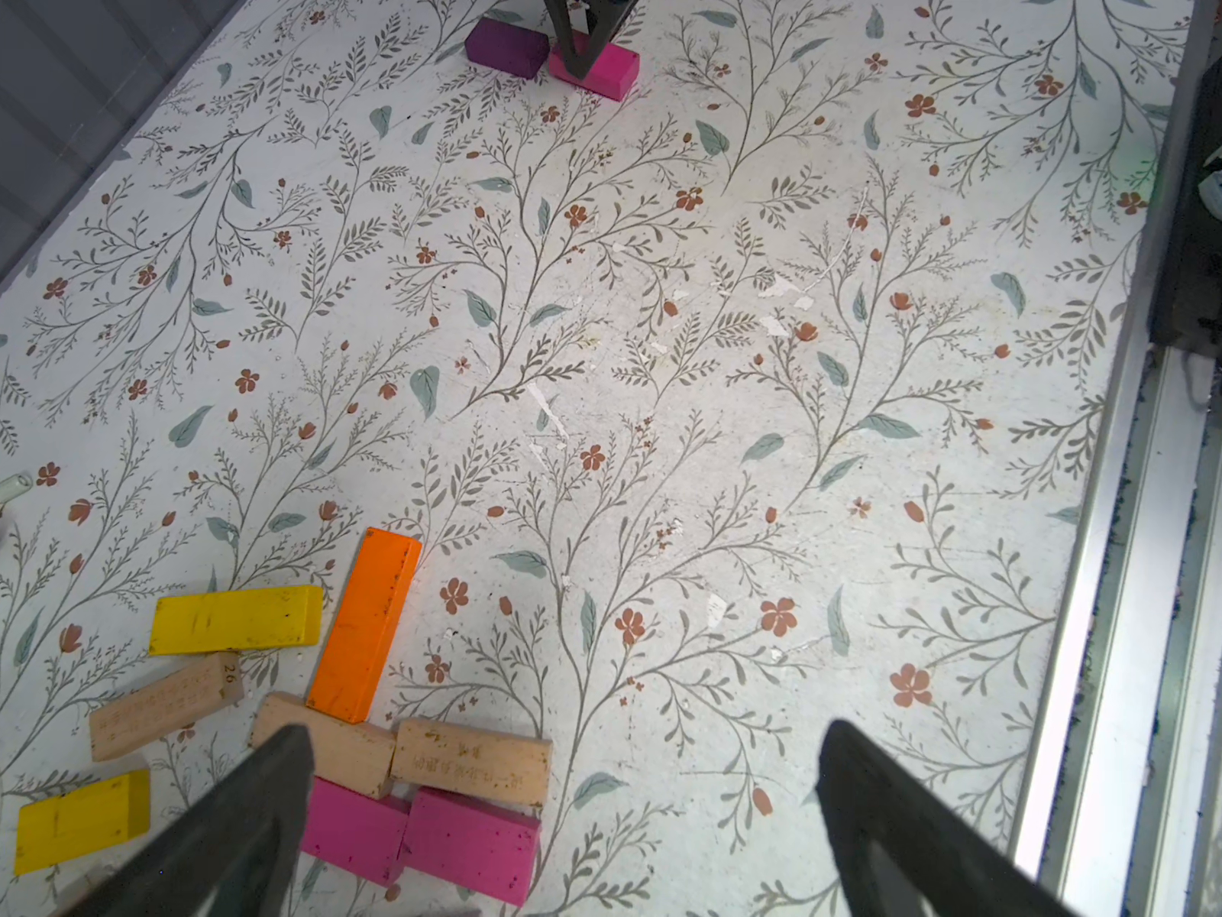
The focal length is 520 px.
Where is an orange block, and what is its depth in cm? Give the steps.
Pixel: (364, 623)
Edges: (336, 616), (395, 635)
Span in the image = sqrt((395 - 336)^2 + (635 - 616)^2) = 62 px
Real span: about 3.3 cm
Depth = focal length * real span / span in the image = 520 * 3.3 / 62 = 27.7 cm
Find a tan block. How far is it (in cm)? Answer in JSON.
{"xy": [471, 762], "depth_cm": 24.2}
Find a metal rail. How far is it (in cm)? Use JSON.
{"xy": [1129, 555], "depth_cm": 24.5}
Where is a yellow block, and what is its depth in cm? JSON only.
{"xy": [236, 619], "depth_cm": 27.5}
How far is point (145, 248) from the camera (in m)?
0.386
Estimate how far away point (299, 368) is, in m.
0.336
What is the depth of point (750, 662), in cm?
25.1
